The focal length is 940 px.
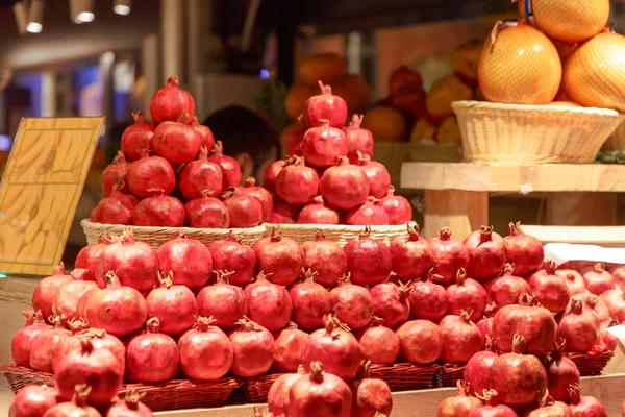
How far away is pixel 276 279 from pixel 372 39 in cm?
389

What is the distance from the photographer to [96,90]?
249 inches

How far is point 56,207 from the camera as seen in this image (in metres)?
3.19

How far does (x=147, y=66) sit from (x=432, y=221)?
10.2 ft

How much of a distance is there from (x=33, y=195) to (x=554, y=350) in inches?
74.5

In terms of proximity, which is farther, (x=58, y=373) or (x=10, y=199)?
(x=10, y=199)

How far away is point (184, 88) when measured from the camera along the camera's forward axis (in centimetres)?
607

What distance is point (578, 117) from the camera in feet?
11.3

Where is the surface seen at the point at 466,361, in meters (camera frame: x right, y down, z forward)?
(0.42, 0.42, 2.56)

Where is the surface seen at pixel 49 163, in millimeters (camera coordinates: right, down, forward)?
(-928, -160, 3305)

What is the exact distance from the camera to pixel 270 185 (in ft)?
10.6

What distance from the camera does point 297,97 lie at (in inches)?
172

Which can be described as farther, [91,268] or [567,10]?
[567,10]

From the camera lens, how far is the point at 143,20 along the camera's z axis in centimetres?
609

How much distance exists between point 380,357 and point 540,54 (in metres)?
1.52

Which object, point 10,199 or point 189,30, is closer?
point 10,199

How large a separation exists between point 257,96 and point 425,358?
154 inches

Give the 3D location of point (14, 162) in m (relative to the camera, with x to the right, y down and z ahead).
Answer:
(-1.08, -0.17, 3.38)

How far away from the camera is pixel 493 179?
3406 mm

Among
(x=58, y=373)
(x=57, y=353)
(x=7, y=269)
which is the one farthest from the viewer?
(x=7, y=269)

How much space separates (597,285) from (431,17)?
9.30 feet

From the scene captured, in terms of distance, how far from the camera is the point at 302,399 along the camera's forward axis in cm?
183

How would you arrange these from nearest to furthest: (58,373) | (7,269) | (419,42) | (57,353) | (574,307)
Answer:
(58,373) < (57,353) < (574,307) < (7,269) < (419,42)
